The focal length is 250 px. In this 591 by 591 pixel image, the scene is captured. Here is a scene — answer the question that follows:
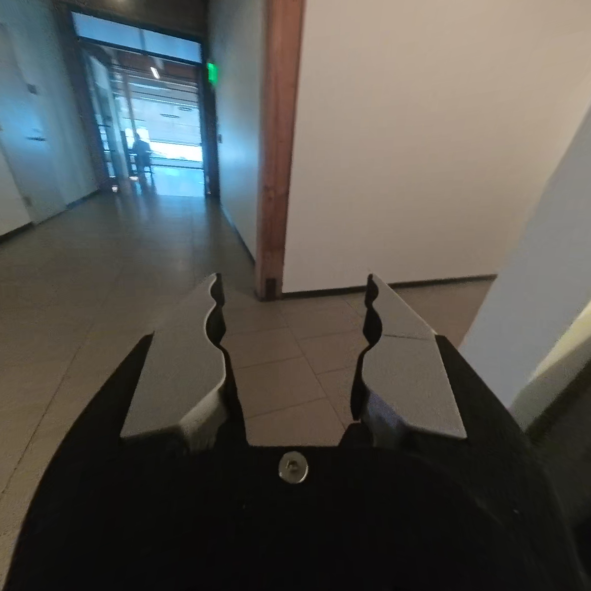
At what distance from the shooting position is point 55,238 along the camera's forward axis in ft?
9.299

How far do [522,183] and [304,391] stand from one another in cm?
286.9

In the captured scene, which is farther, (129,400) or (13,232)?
(13,232)

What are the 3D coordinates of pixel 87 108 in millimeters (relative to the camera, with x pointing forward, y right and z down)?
(4728, -3965, -3572)

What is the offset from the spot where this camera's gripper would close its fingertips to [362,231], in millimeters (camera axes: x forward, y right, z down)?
(1872, 547, -513)

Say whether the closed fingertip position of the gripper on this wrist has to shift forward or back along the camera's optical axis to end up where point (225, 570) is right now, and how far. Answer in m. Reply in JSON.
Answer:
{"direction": "back", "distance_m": 0.115}

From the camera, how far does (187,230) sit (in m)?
3.567

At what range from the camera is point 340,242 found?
2010 mm

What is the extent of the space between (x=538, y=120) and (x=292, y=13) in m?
2.210

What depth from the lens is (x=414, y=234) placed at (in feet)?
7.344

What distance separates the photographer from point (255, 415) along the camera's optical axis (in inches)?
45.35

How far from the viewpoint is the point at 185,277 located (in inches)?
90.72

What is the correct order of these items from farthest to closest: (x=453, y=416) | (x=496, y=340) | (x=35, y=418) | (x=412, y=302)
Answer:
(x=412, y=302) > (x=35, y=418) > (x=496, y=340) > (x=453, y=416)

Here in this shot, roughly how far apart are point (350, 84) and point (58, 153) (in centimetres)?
473.4

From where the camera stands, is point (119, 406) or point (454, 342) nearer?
point (119, 406)

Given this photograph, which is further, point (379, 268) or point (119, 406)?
point (379, 268)

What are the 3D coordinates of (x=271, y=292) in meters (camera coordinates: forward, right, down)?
(2.016, -0.191, -0.021)

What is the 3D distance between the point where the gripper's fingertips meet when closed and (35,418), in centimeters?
151.1

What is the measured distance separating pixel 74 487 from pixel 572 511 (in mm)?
1008

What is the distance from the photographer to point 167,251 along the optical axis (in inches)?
110.25

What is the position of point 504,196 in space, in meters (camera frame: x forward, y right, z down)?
(2.393, 2.018, -0.955)

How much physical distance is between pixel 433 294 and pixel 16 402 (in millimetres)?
2997

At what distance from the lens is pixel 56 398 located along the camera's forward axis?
113.4 cm

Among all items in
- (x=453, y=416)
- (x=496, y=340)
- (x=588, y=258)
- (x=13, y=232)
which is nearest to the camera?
(x=453, y=416)

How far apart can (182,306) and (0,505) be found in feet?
4.321

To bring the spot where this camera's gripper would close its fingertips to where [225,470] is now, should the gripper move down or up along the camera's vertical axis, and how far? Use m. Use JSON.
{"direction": "down", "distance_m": 0.049}

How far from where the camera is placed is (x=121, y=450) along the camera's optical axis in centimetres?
5.7
